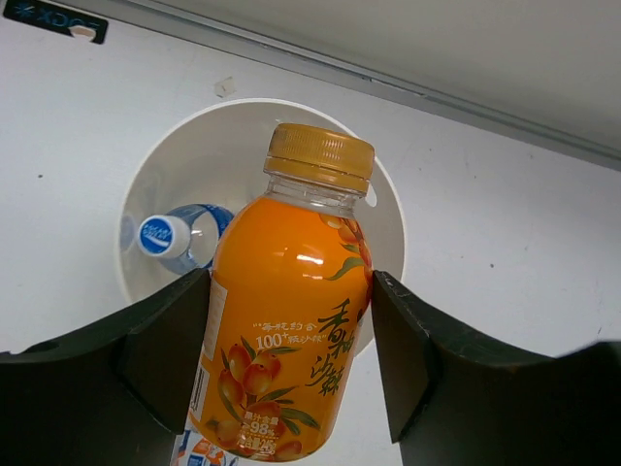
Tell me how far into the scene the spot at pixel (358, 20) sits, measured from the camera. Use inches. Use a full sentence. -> Seen from the camera, the spot at pixel (358, 20) lies at a depth of 18.6 in.
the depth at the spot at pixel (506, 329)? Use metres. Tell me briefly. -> The spot at pixel (506, 329) sits 0.575 m from the camera.
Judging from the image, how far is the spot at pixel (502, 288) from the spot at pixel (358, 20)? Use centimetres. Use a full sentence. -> The real-world distance between the spot at pixel (502, 288) and the spot at pixel (358, 20) is approximately 43.6 cm.
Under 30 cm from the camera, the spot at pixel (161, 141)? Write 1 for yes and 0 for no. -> 1
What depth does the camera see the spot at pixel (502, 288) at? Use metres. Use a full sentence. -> The distance from the camera to the spot at pixel (502, 288) is 0.582 m.
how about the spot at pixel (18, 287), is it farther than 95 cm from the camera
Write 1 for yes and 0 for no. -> 0
